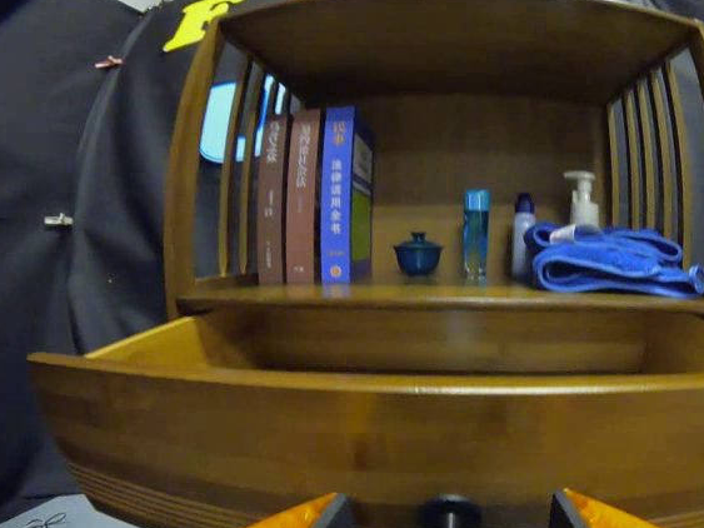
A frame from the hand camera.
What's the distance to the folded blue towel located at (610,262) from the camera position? About 0.333 m
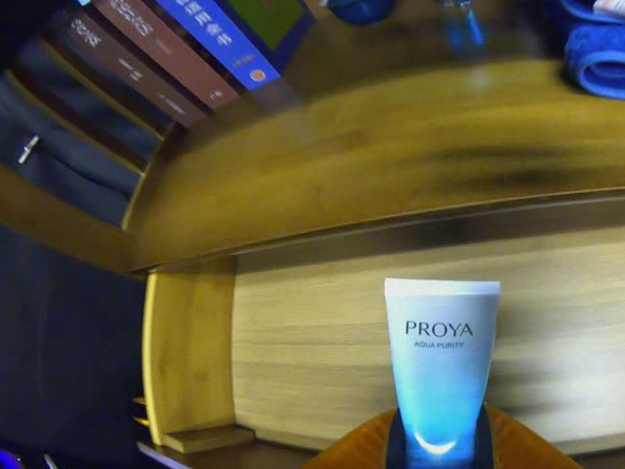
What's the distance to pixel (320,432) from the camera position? About 0.204 m
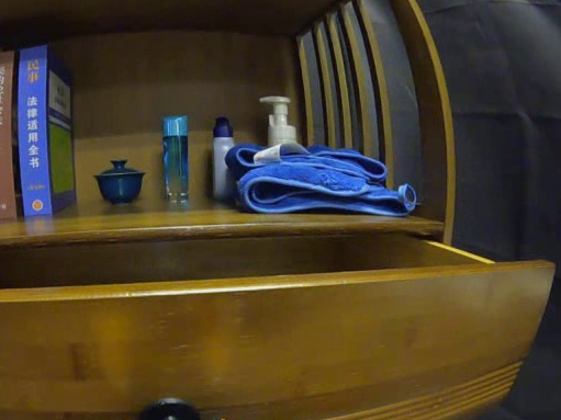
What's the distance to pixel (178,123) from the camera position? About 0.476 m
